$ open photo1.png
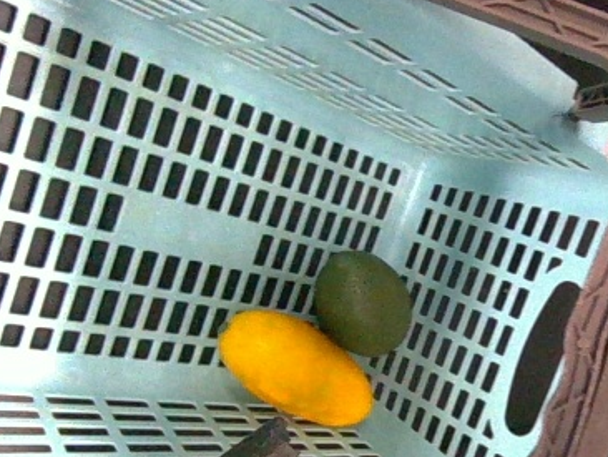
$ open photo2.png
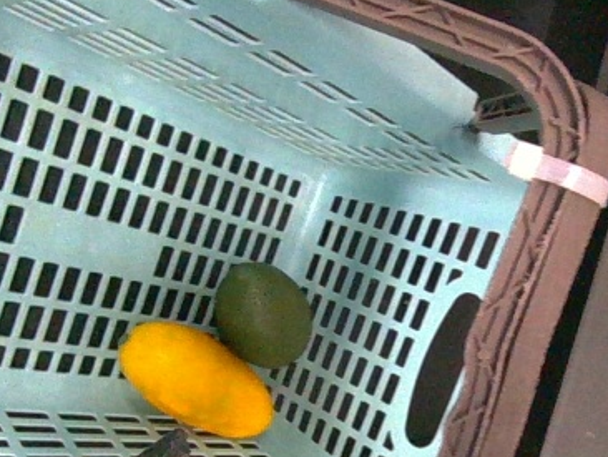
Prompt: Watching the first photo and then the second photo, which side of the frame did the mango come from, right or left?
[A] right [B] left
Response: A

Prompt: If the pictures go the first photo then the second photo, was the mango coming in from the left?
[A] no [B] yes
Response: A

